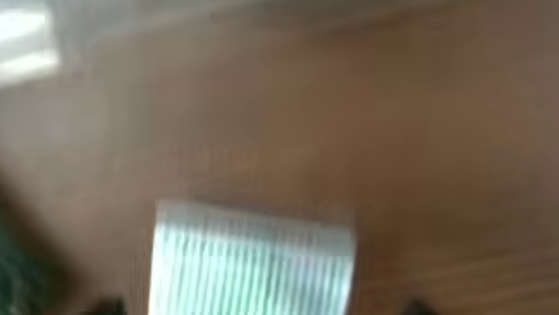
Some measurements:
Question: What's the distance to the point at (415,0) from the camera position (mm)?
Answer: The point at (415,0) sits about 151 mm away.

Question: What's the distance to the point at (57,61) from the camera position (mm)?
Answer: The point at (57,61) sits about 161 mm away.

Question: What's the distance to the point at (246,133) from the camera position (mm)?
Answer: The point at (246,133) sits about 162 mm away.

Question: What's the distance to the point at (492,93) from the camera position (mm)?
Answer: The point at (492,93) sits about 155 mm away.

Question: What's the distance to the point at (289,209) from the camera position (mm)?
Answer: The point at (289,209) sits about 165 mm away.

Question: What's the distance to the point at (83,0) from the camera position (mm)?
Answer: The point at (83,0) sits about 157 mm away.

